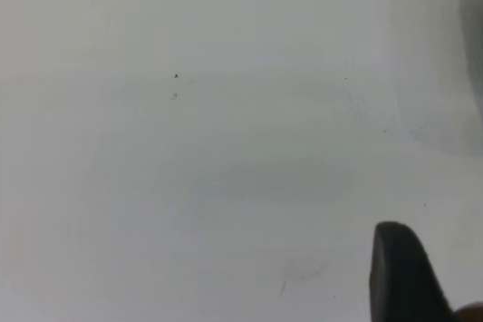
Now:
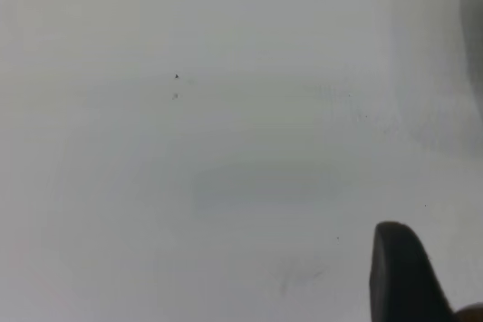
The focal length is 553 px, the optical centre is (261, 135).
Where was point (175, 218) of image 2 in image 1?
[175, 218]
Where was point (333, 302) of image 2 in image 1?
[333, 302]
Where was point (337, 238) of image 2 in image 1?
[337, 237]
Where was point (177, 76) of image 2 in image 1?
[176, 75]
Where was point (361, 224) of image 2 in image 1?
[361, 223]
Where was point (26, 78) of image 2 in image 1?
[26, 78]
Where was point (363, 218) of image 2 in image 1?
[363, 217]
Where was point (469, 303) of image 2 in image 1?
[468, 302]
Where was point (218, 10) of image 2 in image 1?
[218, 9]
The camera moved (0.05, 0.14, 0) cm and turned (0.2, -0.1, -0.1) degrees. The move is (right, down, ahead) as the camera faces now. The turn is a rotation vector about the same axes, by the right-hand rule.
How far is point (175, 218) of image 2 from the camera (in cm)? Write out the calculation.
Match in image 1: (175, 218)
Lens distortion: small
Without the rotation = (175, 218) rotated by (-0.2, 0.1, 0.1) degrees = (176, 220)
Parallax in y = 220 - 218 = 2 px, too small to triangulate
Depth by eye: about 44.9 cm
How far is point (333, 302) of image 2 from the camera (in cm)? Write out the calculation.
Match in image 1: (333, 302)
Lens distortion: small
Without the rotation = (333, 302) rotated by (-0.2, 0.1, 0.1) degrees = (334, 304)
Parallax in y = 304 - 302 = 2 px, too small to triangulate
Depth by eye: about 41.9 cm
